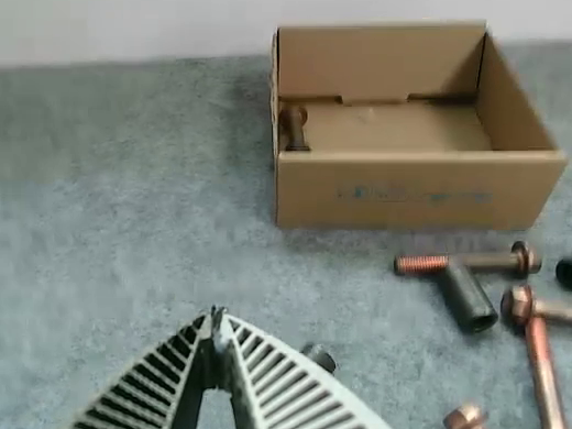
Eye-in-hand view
width across the box (millimetres): 166
camera range to the copper bolt seen at (521, 305) (millimetres): 243
the box observed depth (millimetres): 354
